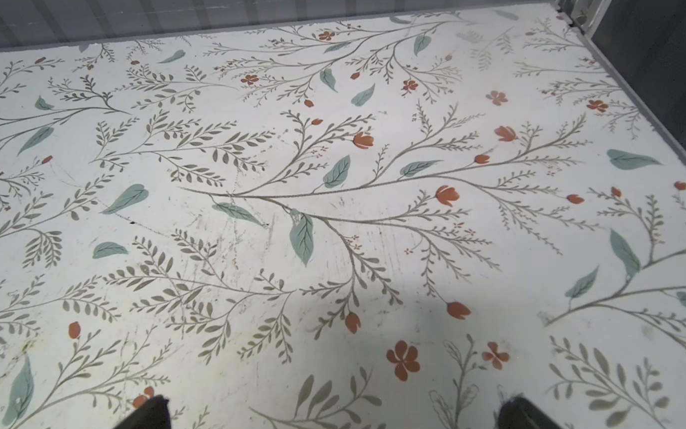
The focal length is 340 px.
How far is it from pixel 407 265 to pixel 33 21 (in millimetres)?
481

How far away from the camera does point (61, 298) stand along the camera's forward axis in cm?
19.5

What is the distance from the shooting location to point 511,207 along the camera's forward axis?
0.713ft

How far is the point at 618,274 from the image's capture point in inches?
7.43

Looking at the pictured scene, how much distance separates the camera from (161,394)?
0.537 ft

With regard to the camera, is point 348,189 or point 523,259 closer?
point 523,259

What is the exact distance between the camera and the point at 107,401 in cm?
16.3

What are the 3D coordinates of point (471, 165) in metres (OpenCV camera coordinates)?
(0.090, -0.032, 0.239)

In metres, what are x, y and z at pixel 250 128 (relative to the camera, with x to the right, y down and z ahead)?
(-0.074, -0.063, 0.270)

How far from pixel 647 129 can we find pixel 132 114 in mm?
404

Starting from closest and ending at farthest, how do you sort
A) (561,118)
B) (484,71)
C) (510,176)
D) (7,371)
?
(7,371) → (510,176) → (561,118) → (484,71)

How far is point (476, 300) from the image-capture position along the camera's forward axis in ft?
0.60

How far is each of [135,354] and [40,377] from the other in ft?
0.16

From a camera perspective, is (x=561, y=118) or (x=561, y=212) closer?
(x=561, y=212)

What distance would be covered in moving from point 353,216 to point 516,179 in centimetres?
11.4

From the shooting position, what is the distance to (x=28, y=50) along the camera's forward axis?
35.1 centimetres

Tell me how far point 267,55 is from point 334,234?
0.20m

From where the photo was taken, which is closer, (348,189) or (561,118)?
(348,189)

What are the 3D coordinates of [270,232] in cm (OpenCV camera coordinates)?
(-4.6, 1.1, 21.5)

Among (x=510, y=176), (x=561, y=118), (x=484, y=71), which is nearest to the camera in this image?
(x=510, y=176)

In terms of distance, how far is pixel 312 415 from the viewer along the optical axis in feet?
0.51

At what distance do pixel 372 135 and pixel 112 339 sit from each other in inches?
8.10

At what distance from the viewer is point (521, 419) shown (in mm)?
84
